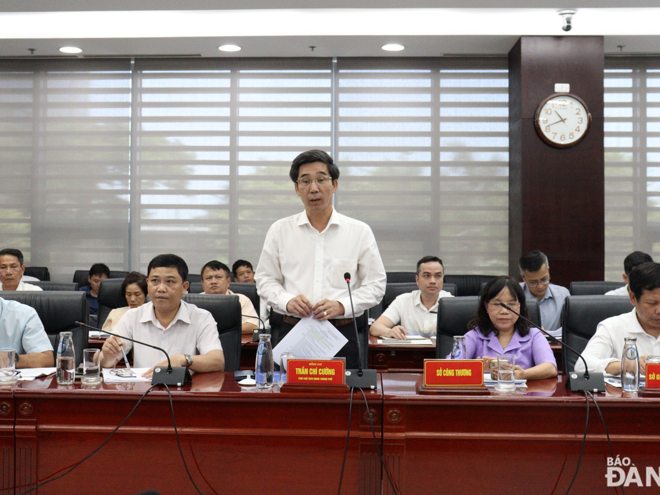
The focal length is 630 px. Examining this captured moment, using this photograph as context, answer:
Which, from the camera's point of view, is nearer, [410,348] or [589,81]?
[410,348]

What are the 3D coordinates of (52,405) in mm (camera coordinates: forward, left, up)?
(1852, 813, -464)

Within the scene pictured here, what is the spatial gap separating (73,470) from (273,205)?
420 cm

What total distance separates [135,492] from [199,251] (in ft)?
13.9

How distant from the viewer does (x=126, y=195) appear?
19.5 feet

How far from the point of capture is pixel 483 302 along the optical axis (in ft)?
8.37

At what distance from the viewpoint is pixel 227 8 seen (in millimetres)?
4697

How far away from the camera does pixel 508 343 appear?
2.49 metres

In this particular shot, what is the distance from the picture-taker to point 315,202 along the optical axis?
2.33 meters

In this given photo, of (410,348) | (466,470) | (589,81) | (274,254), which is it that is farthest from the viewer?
(589,81)

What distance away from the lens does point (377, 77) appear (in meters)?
5.83

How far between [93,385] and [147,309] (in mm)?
675

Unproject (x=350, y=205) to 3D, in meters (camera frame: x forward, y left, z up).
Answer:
(5.88, -0.19, 0.39)

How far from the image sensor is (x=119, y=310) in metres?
3.60

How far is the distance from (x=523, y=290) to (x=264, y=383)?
3.93 feet

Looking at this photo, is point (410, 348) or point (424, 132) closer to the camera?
point (410, 348)

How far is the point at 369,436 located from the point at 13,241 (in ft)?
17.5

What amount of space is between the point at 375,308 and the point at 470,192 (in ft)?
6.10

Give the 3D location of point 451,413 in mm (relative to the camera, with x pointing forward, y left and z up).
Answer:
(1795, -345, -470)

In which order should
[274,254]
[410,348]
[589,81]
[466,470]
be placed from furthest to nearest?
[589,81], [410,348], [274,254], [466,470]

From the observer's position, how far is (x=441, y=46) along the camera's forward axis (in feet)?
17.8

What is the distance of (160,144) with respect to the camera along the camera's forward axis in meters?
5.92
